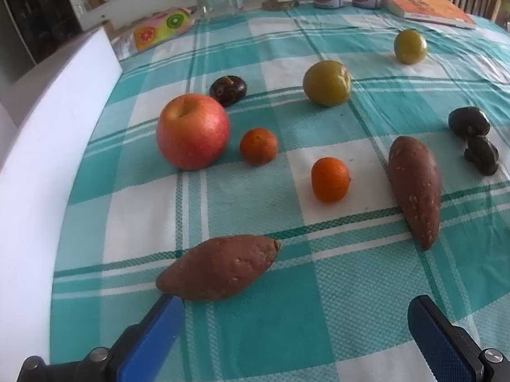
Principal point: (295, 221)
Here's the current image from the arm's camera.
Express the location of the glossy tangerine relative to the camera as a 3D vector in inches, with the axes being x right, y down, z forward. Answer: (1.0, -1.0, 7.3)
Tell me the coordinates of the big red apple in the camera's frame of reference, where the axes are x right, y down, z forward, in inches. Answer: (-3.0, -2.6, 7.5)
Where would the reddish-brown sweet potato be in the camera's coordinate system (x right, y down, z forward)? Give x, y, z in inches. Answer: (-1.7, 1.1, 5.9)
